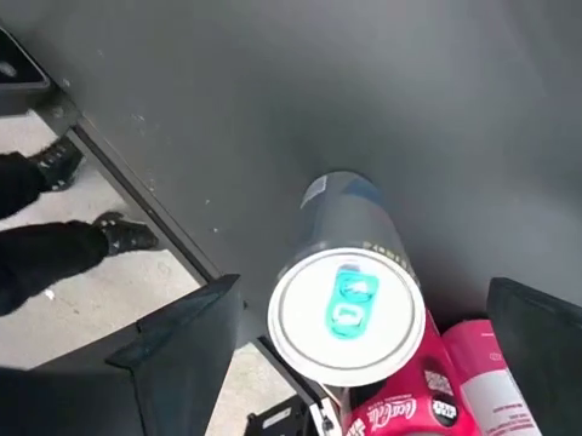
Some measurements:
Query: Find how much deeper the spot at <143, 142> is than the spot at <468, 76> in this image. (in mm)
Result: 43 mm
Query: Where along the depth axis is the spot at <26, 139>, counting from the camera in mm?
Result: 1209 mm
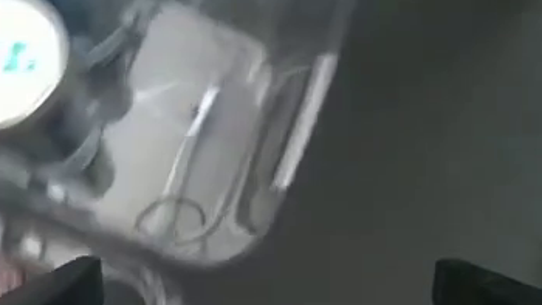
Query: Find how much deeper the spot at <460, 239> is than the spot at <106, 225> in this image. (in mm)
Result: 53 mm
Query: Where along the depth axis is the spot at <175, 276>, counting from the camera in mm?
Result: 307 mm
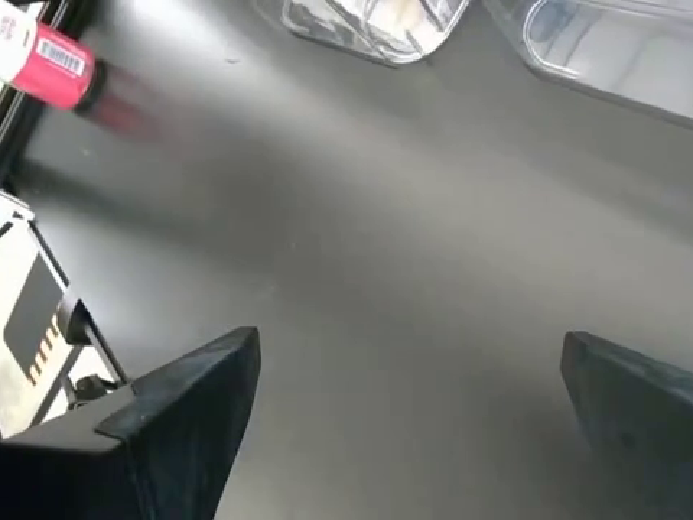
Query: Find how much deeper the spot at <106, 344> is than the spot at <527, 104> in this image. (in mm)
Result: 161 mm
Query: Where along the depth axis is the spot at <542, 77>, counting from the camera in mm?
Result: 212 mm
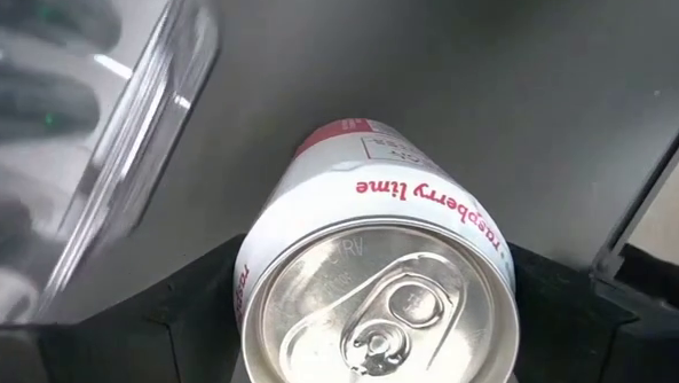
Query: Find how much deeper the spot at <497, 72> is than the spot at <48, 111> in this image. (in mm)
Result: 29 mm
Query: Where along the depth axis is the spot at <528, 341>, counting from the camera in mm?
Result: 82 mm
